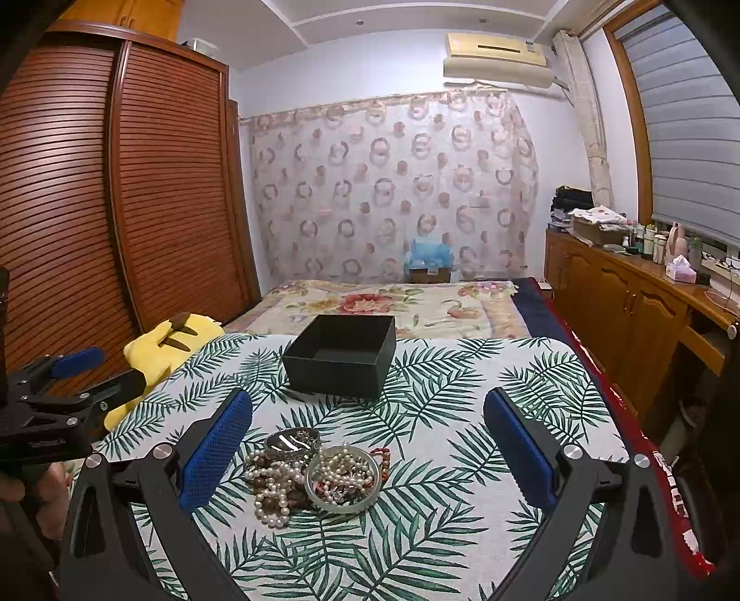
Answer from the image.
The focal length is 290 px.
the spot at (323,209) or the spot at (194,463) farther away:
the spot at (323,209)
3D distance between the spot at (278,255) and the spot at (252,320):
1.36 m
depth to the spot at (397,228):
2.15 m
which farther the spot at (252,320) vs the spot at (278,255):
the spot at (278,255)
the spot at (444,226) vs the spot at (232,235) farther:
the spot at (444,226)
the spot at (232,235) / the spot at (397,228) distance:
1.27 m
true distance the spot at (323,209) to the spot at (194,463):
2.29 m
